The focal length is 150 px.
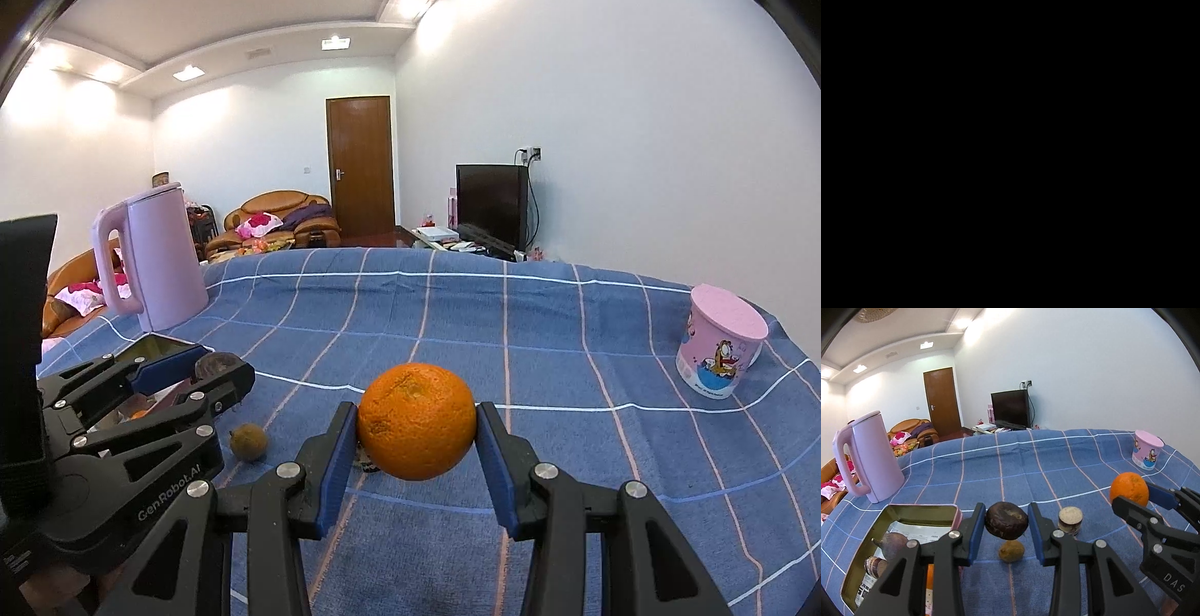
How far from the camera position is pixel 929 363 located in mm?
2791

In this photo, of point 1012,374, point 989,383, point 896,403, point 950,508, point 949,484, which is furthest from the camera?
point 896,403

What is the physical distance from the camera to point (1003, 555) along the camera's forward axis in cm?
13.6

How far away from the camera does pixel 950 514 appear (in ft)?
0.593

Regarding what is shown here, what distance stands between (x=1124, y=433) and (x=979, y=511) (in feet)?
1.574

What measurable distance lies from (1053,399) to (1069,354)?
1.677 ft

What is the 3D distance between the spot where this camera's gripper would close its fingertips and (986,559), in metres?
0.078

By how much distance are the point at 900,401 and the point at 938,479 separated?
4064mm

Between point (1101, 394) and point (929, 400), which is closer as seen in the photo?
point (1101, 394)

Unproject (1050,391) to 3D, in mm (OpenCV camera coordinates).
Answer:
(445, -788, 1247)

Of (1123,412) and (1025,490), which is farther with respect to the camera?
(1123,412)

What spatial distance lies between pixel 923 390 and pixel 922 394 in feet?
0.423

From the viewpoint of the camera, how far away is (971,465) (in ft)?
1.100

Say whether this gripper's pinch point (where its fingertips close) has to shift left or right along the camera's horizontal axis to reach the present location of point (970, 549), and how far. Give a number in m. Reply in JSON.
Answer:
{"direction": "left", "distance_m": 0.019}

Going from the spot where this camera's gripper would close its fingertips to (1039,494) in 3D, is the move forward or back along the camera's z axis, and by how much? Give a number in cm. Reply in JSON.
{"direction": "forward", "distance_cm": 11.1}

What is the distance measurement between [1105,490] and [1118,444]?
209 millimetres

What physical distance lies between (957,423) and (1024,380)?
3.048 meters

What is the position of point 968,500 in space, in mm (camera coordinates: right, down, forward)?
(-68, 55, 246)

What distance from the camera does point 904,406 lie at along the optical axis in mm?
2895

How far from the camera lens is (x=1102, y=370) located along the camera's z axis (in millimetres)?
718

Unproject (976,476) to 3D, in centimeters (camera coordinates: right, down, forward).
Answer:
(-6.6, 1.4, 31.4)

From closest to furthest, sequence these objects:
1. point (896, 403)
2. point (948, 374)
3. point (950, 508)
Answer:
point (950, 508) < point (896, 403) < point (948, 374)

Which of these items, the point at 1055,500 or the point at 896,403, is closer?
the point at 1055,500

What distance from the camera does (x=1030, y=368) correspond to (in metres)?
1.310

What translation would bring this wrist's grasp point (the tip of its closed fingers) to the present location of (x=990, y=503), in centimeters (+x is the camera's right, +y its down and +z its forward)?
(-2.5, 2.1, 10.5)

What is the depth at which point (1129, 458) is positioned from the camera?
1.022ft

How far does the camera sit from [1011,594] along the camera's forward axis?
0.351 feet
